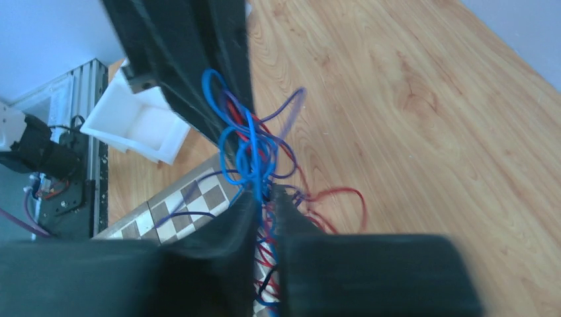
Operator: Less than 20 cm from the camera: is that where point (272, 103) is? (yes/no)
Robot: No
Operator: Less than 100 cm from the camera: is that where point (90, 171) is? (yes/no)
Robot: Yes
Operator: Less than 30 cm from the camera: is that where point (74, 231) is? (yes/no)
Robot: No
Operator: Less than 30 cm from the camera: is that where point (71, 234) is? (yes/no)
Robot: No
Operator: Less than 80 cm from the camera: is that where point (417, 172) is? (yes/no)
Robot: Yes
